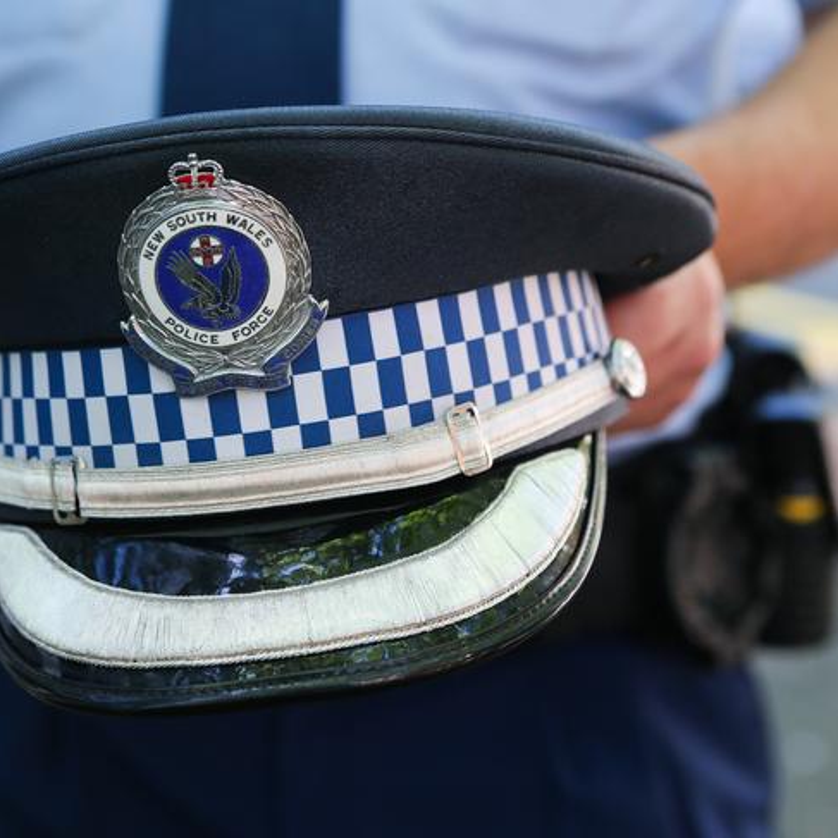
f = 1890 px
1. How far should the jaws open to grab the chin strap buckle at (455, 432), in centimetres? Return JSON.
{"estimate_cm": 0.9}
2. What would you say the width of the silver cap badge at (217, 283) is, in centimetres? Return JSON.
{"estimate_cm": 5.3}
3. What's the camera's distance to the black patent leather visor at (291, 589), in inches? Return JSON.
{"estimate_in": 19.8}
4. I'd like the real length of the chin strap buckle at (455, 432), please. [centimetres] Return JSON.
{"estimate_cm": 2.0}
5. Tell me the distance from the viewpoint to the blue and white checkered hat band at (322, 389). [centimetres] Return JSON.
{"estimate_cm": 51.1}
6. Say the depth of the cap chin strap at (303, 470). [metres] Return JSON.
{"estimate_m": 0.505}
